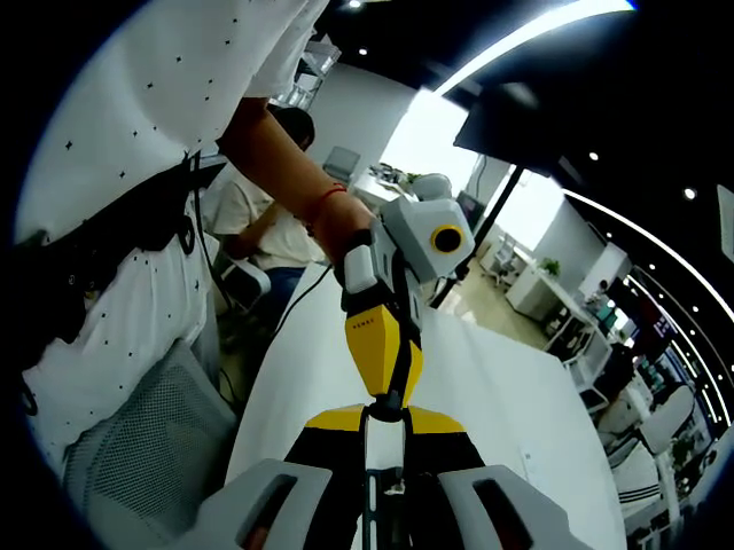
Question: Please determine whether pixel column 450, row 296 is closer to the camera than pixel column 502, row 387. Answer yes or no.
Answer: no

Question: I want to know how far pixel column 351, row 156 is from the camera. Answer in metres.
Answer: about 3.15 metres

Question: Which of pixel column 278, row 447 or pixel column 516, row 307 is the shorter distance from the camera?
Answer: pixel column 278, row 447

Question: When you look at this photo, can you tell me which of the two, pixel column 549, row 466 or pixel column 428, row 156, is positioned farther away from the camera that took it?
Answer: pixel column 428, row 156

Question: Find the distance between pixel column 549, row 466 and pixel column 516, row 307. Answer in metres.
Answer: about 3.65 metres

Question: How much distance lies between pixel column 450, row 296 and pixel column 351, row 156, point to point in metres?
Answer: about 2.41 metres

